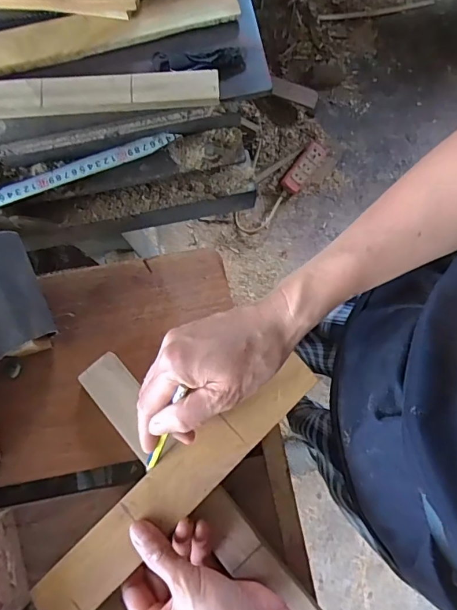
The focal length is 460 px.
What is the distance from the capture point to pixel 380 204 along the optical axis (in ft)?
1.049

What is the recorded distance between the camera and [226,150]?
0.561 m

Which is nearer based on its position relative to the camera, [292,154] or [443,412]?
[443,412]

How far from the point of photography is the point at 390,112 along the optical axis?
4.431 ft

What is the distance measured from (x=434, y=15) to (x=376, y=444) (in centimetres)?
154.6

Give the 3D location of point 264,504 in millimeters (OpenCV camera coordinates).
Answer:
(29, 166, 398)

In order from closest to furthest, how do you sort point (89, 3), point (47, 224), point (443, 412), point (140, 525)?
point (443, 412) < point (140, 525) < point (89, 3) < point (47, 224)

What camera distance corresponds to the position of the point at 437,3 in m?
1.405

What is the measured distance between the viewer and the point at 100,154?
0.536 m

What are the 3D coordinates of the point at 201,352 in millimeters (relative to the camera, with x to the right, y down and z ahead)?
(-18, 31, 307)

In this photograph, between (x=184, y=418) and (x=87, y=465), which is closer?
(x=184, y=418)

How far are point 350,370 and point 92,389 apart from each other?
214 mm

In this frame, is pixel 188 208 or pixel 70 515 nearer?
pixel 70 515

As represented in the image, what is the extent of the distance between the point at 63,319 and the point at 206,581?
0.784 feet

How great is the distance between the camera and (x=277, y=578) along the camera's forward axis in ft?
1.223

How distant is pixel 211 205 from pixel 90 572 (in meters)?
0.426

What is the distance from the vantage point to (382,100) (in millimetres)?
1355

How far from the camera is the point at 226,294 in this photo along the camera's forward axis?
422 mm

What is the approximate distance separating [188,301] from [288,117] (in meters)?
1.079

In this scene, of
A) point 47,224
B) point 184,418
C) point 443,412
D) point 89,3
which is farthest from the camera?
point 47,224

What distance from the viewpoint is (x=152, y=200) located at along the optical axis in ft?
1.916

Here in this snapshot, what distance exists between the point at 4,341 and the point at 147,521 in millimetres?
182

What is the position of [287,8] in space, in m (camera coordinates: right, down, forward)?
(0.176, -0.881, 1.316)
